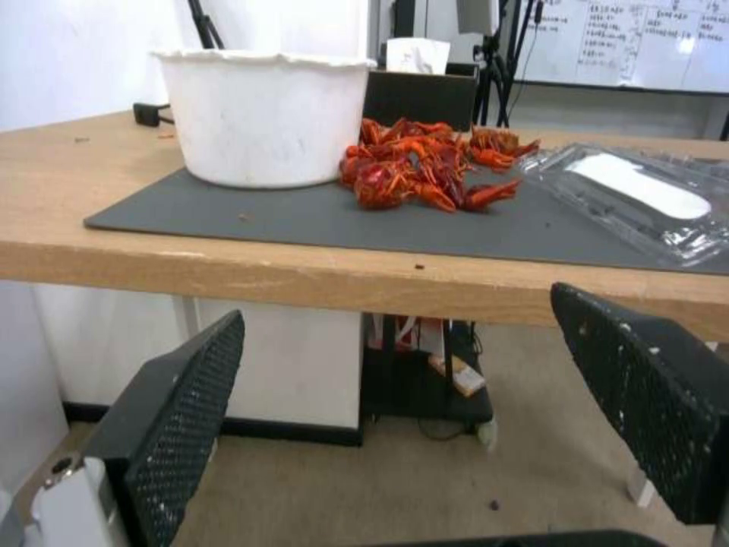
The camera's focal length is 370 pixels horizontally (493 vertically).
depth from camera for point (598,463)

It's roughly 114.8 centimeters from the lens.

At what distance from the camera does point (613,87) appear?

Around 240.5 centimeters.

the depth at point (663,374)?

Point (663,374) sits about 7.5 centimeters away.

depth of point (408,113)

About 73.4 centimeters from the camera.

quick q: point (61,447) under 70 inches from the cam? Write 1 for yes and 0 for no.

1

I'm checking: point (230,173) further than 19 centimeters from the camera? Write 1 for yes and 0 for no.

1

